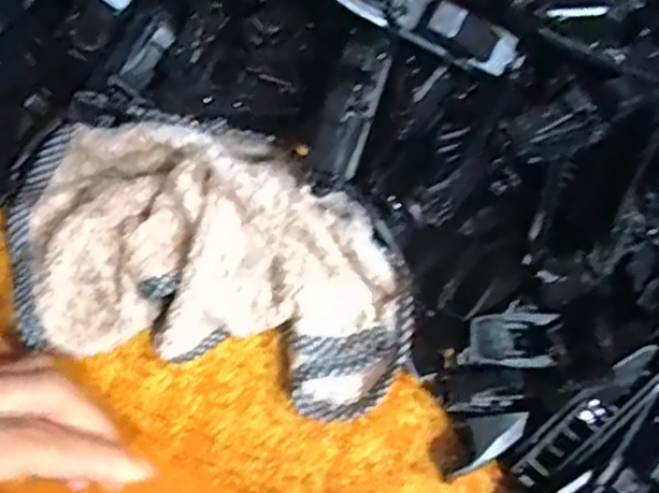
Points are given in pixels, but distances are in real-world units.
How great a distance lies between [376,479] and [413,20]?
0.170 m

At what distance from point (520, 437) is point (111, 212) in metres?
0.180

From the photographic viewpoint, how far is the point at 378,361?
0.285m

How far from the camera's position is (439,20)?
0.822 feet

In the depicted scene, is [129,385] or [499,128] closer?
[499,128]

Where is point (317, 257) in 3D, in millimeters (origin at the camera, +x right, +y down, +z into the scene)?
(-5, 4, 293)

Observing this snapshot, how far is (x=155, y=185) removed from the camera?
29.6 cm

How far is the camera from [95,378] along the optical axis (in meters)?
0.282

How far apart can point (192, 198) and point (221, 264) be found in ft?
0.101

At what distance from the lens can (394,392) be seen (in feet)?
0.945

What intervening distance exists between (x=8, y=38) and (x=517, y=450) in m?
0.255

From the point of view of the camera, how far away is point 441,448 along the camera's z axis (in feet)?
0.929

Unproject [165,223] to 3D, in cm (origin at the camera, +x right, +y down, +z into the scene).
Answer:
(-6.5, -0.9, 28.5)

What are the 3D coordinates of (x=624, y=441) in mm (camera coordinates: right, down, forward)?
(104, 69, 259)

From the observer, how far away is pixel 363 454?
0.914ft

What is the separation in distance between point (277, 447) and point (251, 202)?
9.3cm

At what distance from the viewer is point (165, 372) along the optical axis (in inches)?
11.16

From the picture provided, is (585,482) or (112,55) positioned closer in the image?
(585,482)

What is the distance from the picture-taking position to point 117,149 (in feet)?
0.946

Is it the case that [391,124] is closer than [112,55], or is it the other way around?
[391,124]

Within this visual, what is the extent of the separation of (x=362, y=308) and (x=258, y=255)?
4.8cm
